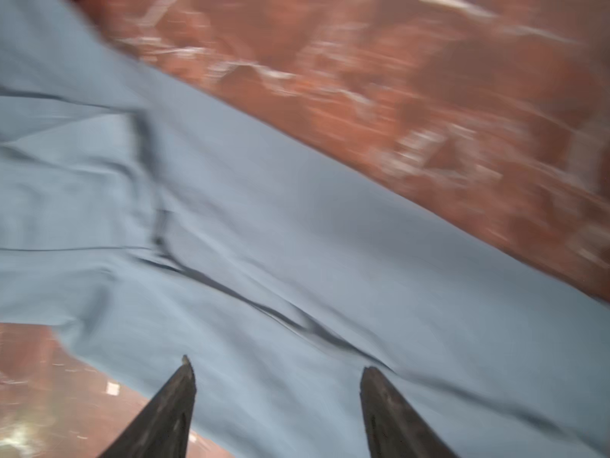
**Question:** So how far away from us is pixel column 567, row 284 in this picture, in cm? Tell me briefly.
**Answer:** I'd say 23.5 cm.

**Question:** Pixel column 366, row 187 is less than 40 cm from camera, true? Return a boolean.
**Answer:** True

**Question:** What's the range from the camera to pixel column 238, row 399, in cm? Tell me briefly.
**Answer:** Its depth is about 21.5 cm.

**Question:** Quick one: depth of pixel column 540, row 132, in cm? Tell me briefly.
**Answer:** 24.5 cm.

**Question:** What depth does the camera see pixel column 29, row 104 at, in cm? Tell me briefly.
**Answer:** I'd estimate 21.8 cm.

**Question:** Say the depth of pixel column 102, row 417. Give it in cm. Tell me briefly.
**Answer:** Maybe 20.9 cm.

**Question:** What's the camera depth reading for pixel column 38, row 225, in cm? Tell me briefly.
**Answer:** About 22.0 cm.

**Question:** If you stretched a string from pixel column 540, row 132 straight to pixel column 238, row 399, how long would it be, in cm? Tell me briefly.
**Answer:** It comes to 33.5 cm.

